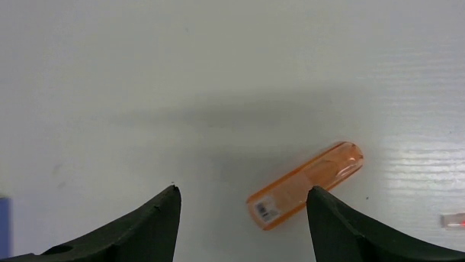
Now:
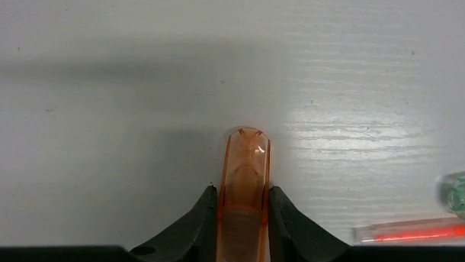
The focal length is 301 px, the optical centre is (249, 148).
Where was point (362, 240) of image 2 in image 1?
[448, 224]
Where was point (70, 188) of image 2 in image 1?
[224, 178]
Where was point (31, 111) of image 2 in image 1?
[203, 128]
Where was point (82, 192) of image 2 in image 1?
[232, 181]
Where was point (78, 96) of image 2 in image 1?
[232, 117]
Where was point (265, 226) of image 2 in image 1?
moved
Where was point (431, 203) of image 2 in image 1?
out of view
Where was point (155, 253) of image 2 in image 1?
on the gripper
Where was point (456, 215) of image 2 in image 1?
out of view
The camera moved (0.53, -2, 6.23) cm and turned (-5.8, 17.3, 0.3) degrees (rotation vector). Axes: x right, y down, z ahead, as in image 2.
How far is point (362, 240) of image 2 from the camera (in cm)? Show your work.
Same point in image 1: (448, 224)
Lens distortion: small
Corrected for the turn = (448, 224) rotated by (5.8, -17.3, -0.3) degrees = (334, 184)
Parallax in y = 184 - 240 = -56 px
Pixels from centre = 184 - 148 = 36 px
Depth = (focal length · move down - pixels from centre · move ahead) / parallax = (301 · (-2) - 36 · 6.23) / (-56) = (-602 - 224.28) / (-56) = -826.28 / (-56) = 14.8 cm
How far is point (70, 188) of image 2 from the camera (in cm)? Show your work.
Same point in image 1: (224, 178)
Lens distortion: small
Corrected for the turn = (224, 178) rotated by (5.8, -17.3, -0.3) degrees = (128, 149)
Parallax in x = 128 - 70 = 58 px
Pixels from centre = 128 - 249 = -121 px
Depth = (focal length · move right - pixels from centre · move ahead) / parallax = (301 · 0.53 - (-121) · 6.23) / 58 = (159.53 - (-753.83)) / 58 = 913.36 / 58 = 15.7 cm
